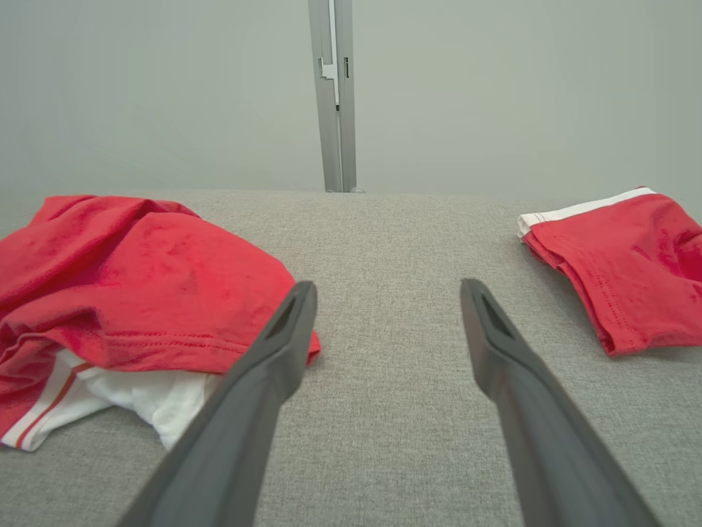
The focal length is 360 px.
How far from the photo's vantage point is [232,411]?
0.07 m

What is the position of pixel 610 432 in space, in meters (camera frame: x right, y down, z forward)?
(0.141, 0.092, 0.184)

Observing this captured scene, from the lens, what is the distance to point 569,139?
0.69 m

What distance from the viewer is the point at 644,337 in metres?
0.21

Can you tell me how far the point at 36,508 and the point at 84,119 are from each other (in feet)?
2.64

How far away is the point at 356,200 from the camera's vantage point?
0.43 m

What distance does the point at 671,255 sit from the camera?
0.881ft

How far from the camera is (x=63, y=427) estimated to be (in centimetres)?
19.5

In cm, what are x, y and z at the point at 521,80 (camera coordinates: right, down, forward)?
(31.8, -34.2, 64.5)

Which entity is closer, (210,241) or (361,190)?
(210,241)

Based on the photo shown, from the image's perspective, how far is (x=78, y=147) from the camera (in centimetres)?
76.9

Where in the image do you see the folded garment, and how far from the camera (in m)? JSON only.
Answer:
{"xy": [639, 271], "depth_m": 0.230}

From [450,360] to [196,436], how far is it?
0.19 metres

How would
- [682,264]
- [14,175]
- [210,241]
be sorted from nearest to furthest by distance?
[210,241], [682,264], [14,175]

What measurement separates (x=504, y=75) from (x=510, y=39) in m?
0.06

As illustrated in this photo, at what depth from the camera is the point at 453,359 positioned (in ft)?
0.74

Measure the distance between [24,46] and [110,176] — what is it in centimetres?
27.1

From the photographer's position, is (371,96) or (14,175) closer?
(371,96)
